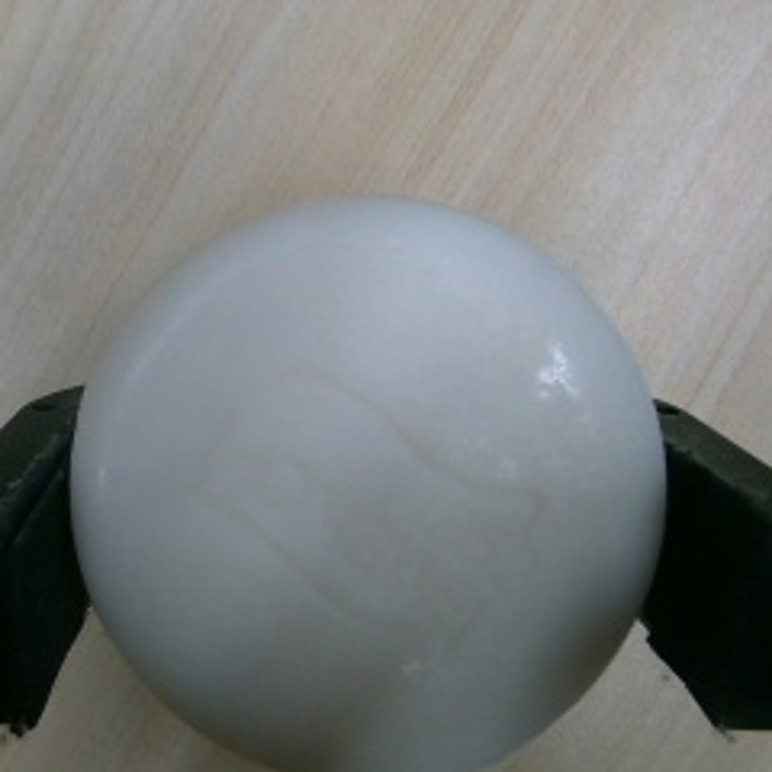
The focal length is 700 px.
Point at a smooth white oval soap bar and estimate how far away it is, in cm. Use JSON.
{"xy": [371, 484], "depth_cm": 6.9}
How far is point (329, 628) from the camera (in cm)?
7.0
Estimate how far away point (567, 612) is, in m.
0.071
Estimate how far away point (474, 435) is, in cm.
6.9
